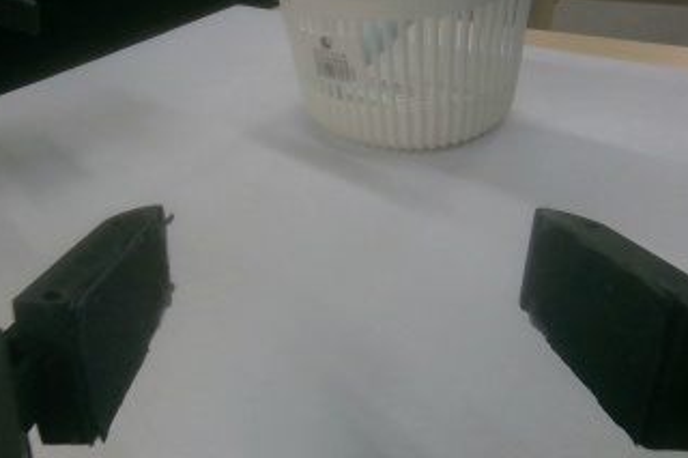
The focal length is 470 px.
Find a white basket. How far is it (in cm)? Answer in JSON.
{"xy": [405, 44], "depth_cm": 25.2}
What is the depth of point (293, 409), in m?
0.17
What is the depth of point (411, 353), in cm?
18.1
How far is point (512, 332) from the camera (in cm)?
18.2
